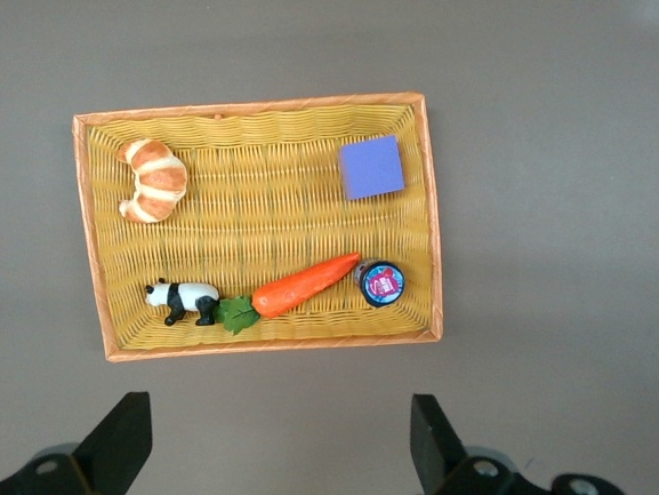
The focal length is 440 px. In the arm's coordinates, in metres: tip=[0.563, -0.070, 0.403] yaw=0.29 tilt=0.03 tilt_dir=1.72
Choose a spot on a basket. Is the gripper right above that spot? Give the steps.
Basket: at (265, 213)
Where the gripper would land: (299, 287)
Error right in the image ≈ -0.041 m
Error up in the image ≈ 0.090 m
Image right, in the arm's axes = (cos(yaw), sin(yaw)) = (cos(0.29), sin(0.29)) = (0.958, 0.286)
Image up, in the arm's axes = (-sin(yaw), cos(yaw)) = (-0.286, 0.958)
Move = error right * image right + error up * image up = -0.041 * (0.958, 0.286) + 0.090 * (-0.286, 0.958) = (-0.065, 0.074) m
Goal = tip + move = (0.563, -0.070) + (-0.065, 0.074) = (0.498, 0.004) m
Distance to move = sqrt((-0.065)^2 + 0.074^2) = 0.098 m
Lined up (within 0.02 m)? 0.098 >= 0.02, so no
